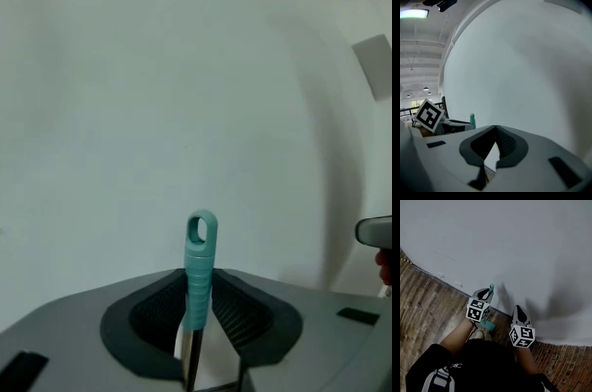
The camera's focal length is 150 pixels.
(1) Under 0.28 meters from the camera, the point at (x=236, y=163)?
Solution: Yes.
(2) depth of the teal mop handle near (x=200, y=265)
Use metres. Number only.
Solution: 0.100
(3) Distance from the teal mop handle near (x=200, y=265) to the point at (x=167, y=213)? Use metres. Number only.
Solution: 0.105
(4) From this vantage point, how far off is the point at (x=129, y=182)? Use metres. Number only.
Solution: 0.175
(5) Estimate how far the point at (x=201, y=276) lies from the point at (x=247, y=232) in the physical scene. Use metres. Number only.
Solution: 0.150
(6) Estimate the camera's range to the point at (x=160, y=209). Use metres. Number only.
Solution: 0.190
